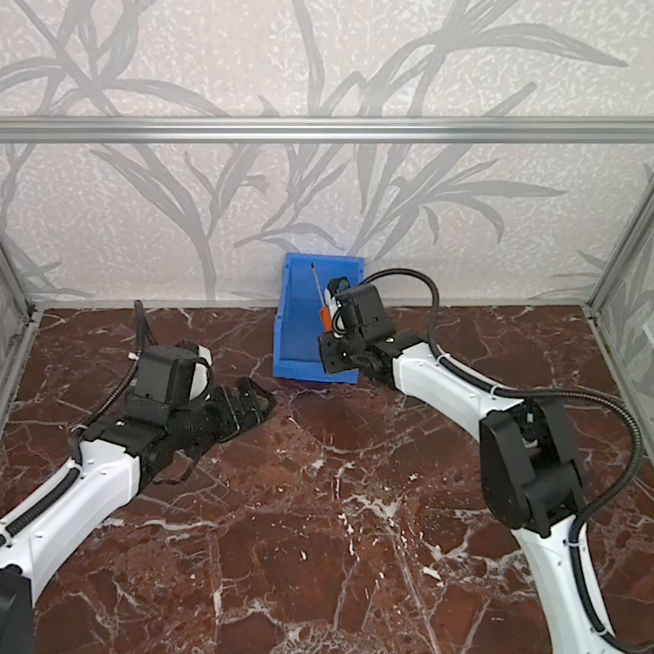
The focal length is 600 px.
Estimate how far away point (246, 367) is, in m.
1.140
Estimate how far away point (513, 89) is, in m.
0.942
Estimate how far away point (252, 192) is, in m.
1.082
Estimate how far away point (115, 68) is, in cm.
90.8
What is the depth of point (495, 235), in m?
1.165
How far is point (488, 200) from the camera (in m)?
1.100
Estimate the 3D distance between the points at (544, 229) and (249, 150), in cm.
58.5
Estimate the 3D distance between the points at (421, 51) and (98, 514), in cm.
78.4
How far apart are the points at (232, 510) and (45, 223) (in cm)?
63.2
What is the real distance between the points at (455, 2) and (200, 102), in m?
0.399
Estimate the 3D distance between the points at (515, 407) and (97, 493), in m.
0.434
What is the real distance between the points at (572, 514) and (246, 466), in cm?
52.0
